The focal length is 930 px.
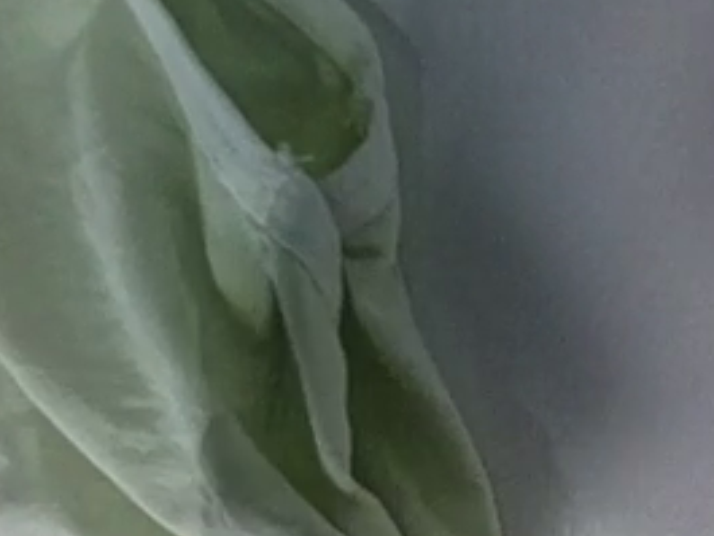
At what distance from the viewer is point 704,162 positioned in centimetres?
11.7

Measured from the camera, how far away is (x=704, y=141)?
117 millimetres

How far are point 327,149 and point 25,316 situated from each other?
0.051m

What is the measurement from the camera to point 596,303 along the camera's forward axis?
125mm

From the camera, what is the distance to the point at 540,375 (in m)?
0.129

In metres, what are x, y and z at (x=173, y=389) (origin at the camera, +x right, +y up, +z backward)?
(-0.025, -0.017, -0.125)

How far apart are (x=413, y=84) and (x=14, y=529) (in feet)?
0.341

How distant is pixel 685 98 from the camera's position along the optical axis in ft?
0.381

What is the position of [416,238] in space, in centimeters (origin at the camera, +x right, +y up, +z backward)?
(0.8, 0.4, -13.0)

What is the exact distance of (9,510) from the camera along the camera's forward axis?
15.3 centimetres

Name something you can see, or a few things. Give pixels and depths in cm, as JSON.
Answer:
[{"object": "underwear", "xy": [4, 219], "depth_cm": 13.1}]

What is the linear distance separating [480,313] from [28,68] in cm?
7.6

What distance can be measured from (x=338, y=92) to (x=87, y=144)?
36 millimetres

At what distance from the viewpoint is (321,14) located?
0.124m

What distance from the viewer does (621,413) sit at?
0.417 feet
